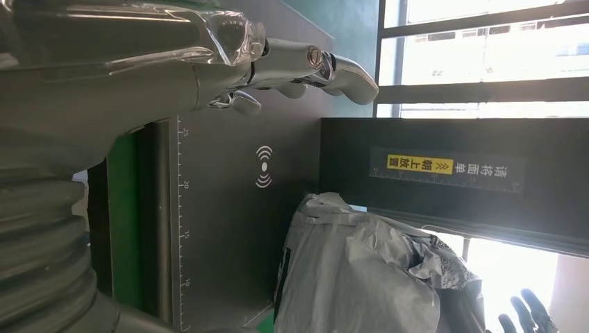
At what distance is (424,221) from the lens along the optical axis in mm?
388

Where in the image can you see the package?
(362,278)

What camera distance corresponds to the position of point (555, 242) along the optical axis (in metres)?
0.317

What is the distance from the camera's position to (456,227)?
1.204 ft

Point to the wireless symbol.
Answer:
[262,167]

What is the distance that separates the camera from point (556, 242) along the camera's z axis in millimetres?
316
